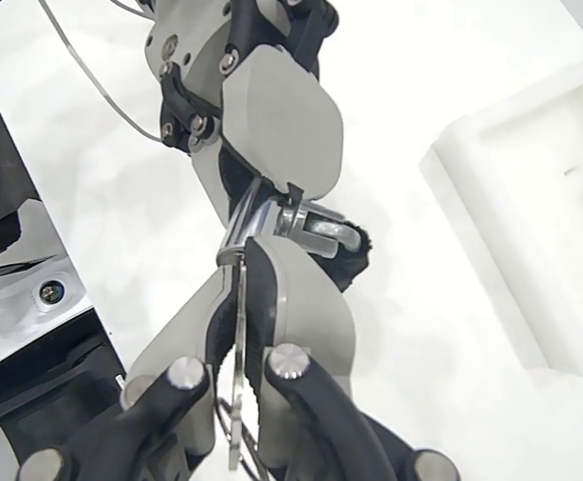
is the camera less than 30cm away from the spot at <354, 147>
no
how far away is the spot at <371, 373> from the camera in this shot
40.4cm
How far away from the viewer does the spot at <402, 66> sit?
44.2cm
how far away is the spot at <158, 372> from the camera in this shot
8.8cm
Give me the direct distance from the spot at <292, 168> to the spot at <182, 128>.
6.8cm
Of the spot at <182, 128> and the spot at <417, 197>, which is a longer way from the camera?
the spot at <417, 197>
